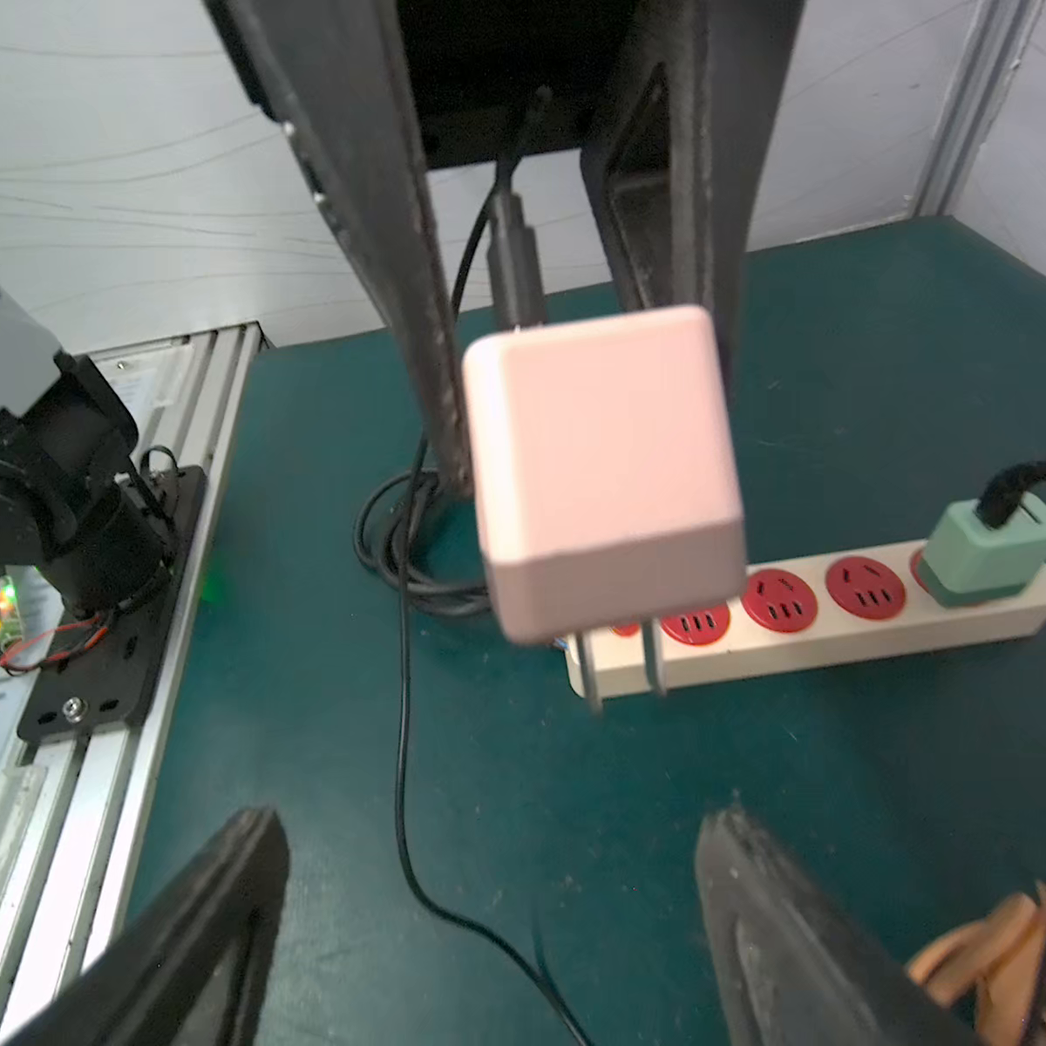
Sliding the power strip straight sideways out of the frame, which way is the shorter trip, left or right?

Right.

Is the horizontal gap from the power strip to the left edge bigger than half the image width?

Yes.

